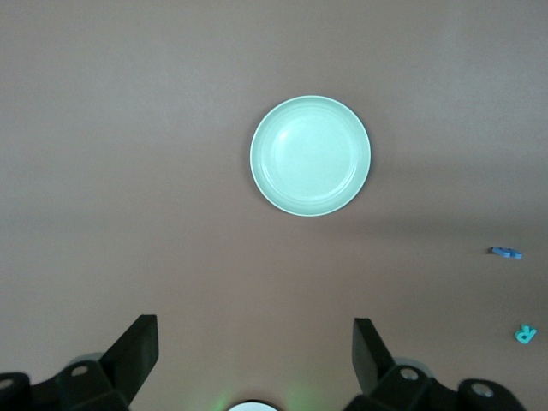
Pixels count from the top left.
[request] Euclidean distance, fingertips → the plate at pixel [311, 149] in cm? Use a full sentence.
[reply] Measured from the fingertips, the plate at pixel [311, 149] is 44.2 centimetres away.
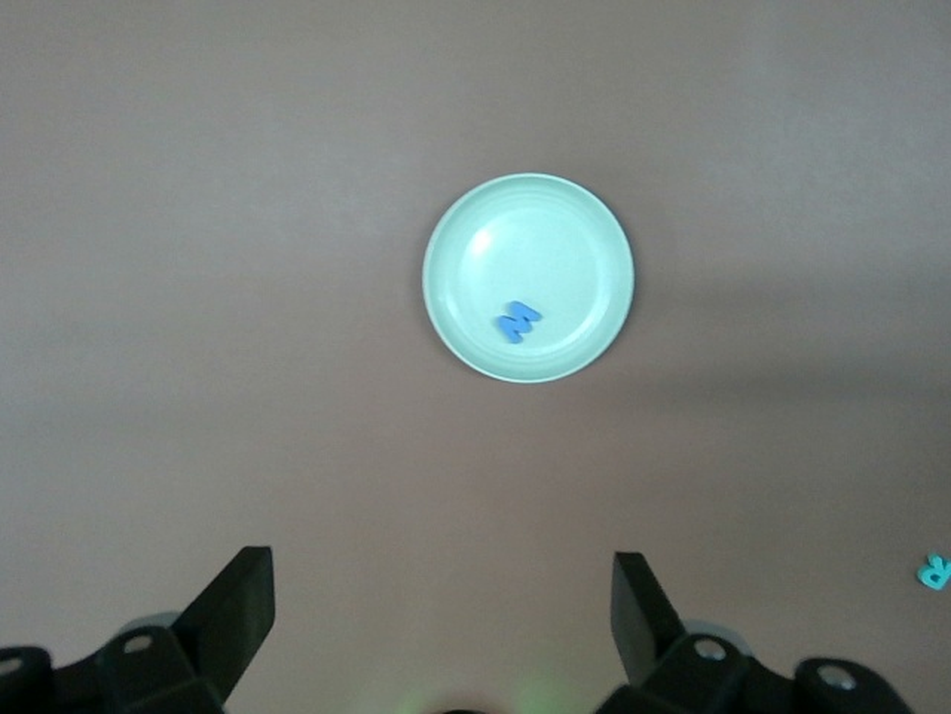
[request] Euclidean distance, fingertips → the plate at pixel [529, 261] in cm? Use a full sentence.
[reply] Measured from the fingertips, the plate at pixel [529, 261] is 43.9 centimetres away.
